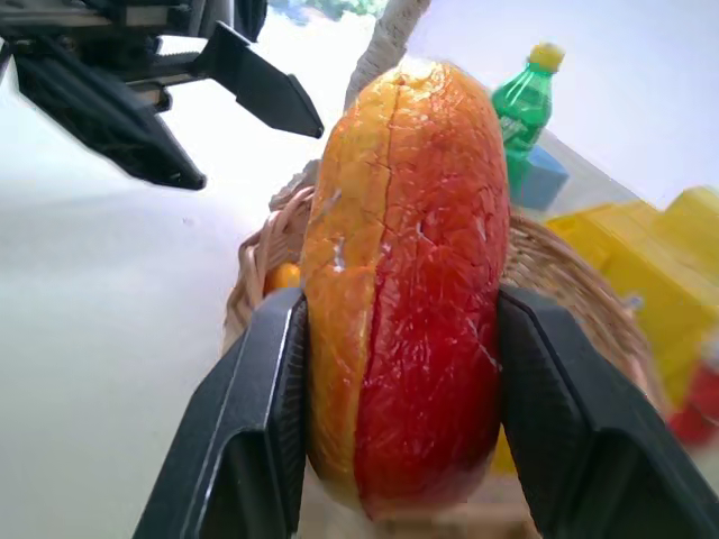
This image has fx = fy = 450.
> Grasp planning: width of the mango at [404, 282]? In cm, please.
The mango at [404, 282]: about 3.6 centimeters.
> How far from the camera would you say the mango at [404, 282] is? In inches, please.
It's about 2.9 inches away.
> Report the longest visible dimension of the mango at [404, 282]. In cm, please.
That's around 9.0 centimeters.
